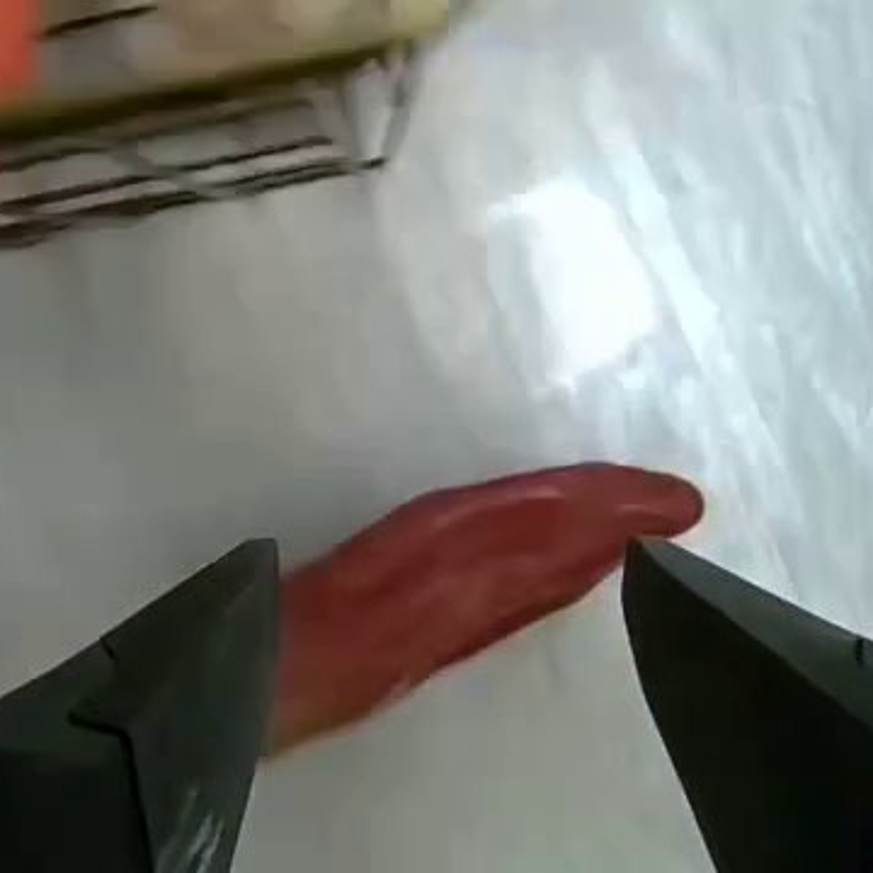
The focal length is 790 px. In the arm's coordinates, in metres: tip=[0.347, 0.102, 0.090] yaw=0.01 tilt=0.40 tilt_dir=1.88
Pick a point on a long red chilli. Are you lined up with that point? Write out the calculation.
Long red chilli: pixel (493, 563)
Where the gripper would land: (461, 532)
Offset right in the picture ≈ 0.007 m
Offset up in the picture ≈ -0.007 m
Picture right, in the arm's axes = (cos(yaw), sin(yaw)) = (cos(0.01), sin(0.01)) = (1.000, 0.010)
Picture up, in the arm's axes = (-sin(yaw), cos(yaw)) = (-0.010, 1.000)
Move = offset right · picture right + offset up · picture up = 0.007 · (1.000, 0.010) + (-0.007) · (-0.010, 1.000) = (0.007, -0.007) m
Goal = tip + move = (0.347, 0.102) + (0.007, -0.007) = (0.354, 0.095) m
Length of the move = √(0.007² + (-0.007)²) = 0.010 m
Lined up (within 0.02 m)? 0.010 < 0.02, so yes
